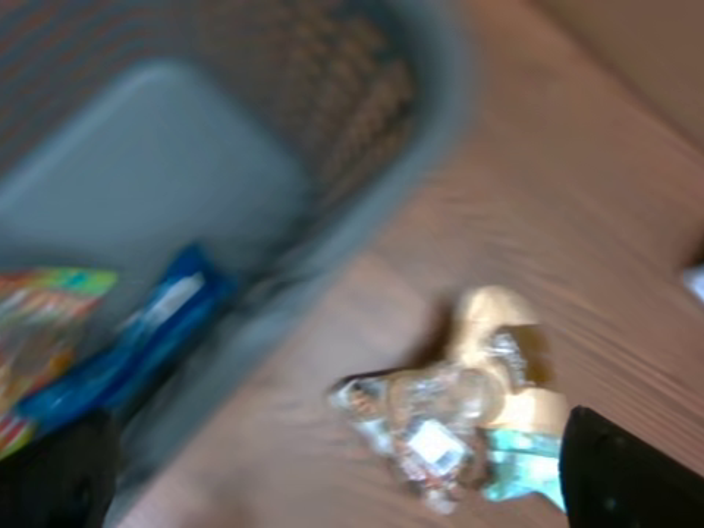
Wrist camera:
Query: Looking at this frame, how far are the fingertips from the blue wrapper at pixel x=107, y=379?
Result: My estimate: 36.6 centimetres.
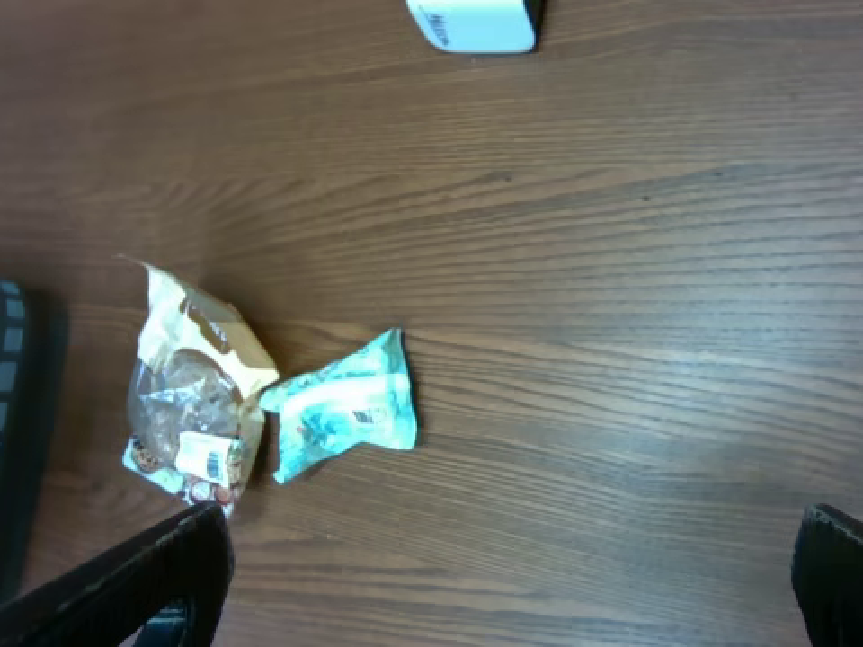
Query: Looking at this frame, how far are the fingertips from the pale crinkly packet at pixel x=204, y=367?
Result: My estimate: 41.9 centimetres.
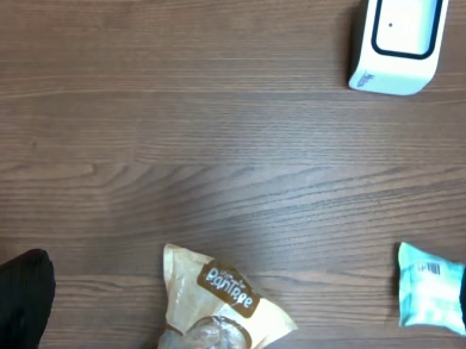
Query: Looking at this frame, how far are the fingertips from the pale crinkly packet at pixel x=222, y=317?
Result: My estimate: 32.2 centimetres.
